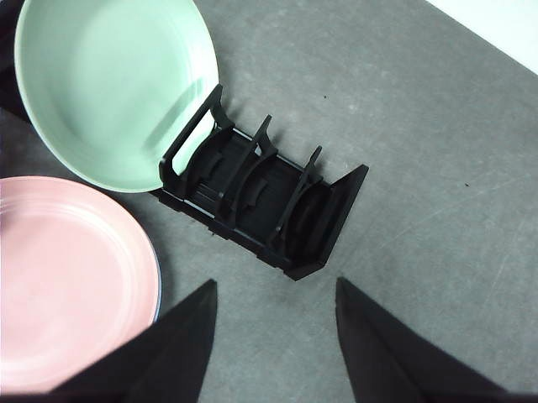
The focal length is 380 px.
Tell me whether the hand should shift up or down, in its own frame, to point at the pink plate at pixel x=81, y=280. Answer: down
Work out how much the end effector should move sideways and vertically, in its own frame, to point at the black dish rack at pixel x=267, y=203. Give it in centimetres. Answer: 0.9 cm to the left, 8.2 cm down
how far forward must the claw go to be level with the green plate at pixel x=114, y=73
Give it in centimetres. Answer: about 25.2 cm
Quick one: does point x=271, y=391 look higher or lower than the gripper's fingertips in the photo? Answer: lower
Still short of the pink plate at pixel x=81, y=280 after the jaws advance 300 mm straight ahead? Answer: no
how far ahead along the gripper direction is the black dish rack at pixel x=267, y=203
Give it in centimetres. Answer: about 28.2 cm
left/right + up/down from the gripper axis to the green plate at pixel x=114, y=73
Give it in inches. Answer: 5.6 in to the left, 2.2 in up
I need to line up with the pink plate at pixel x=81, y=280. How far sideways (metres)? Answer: 0.173 m to the left
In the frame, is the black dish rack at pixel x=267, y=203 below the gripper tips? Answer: no
